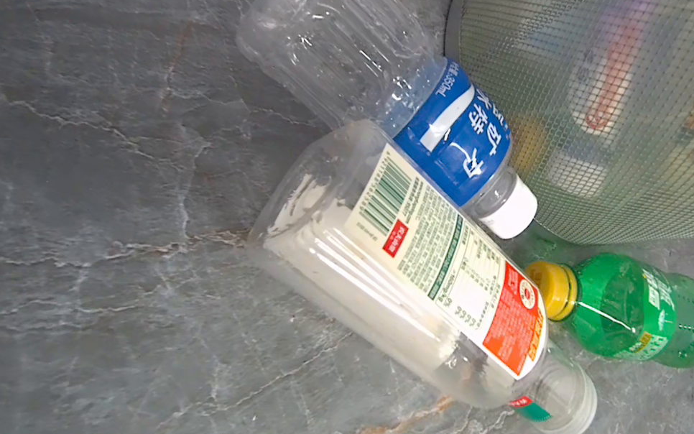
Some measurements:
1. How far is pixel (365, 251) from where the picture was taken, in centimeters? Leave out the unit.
17.5
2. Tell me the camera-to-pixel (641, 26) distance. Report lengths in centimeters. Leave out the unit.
17.2
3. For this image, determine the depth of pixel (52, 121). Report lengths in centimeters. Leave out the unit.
21.0
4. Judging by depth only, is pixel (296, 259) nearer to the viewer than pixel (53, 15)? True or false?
True.
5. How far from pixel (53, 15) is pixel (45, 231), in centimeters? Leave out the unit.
7.8
